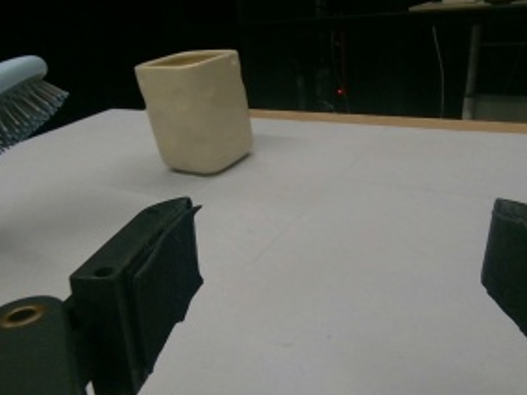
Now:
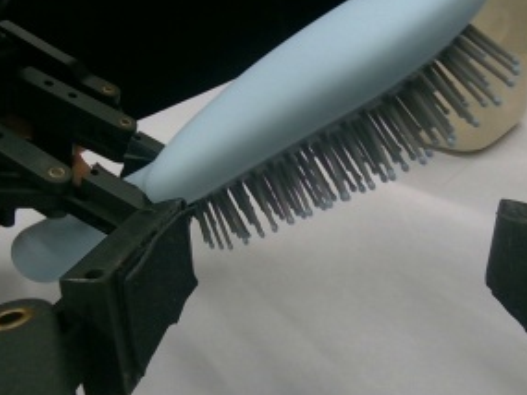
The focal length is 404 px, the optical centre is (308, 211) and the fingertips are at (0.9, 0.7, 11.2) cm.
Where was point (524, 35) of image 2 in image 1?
[234, 96]
